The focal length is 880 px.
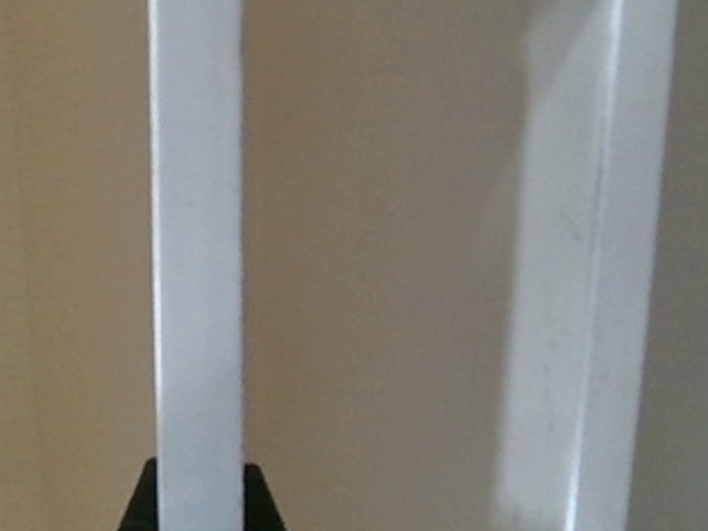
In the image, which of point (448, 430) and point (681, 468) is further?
point (681, 468)

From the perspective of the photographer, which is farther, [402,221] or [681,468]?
[681,468]

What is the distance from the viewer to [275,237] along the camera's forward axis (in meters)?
0.232

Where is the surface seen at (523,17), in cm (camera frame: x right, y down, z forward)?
(3.0, -4.4, 15.8)

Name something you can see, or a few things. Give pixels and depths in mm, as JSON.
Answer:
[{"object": "drawer", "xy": [194, 225], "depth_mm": 116}]

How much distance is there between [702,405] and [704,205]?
48mm

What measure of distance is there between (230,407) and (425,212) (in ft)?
0.268

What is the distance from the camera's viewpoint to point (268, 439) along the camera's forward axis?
10.11 inches

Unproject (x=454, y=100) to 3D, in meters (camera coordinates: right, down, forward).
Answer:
(0.020, -0.033, 0.178)

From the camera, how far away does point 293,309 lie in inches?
9.27

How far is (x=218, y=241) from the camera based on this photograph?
0.118 metres

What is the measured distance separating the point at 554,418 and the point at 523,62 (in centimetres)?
6.5

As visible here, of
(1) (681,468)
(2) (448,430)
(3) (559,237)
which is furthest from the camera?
(1) (681,468)

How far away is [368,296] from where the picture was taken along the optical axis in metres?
0.214

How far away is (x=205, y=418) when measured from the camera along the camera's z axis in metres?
0.124

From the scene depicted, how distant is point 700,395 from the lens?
218mm

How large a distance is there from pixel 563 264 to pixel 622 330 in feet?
0.048

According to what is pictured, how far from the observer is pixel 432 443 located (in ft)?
0.667
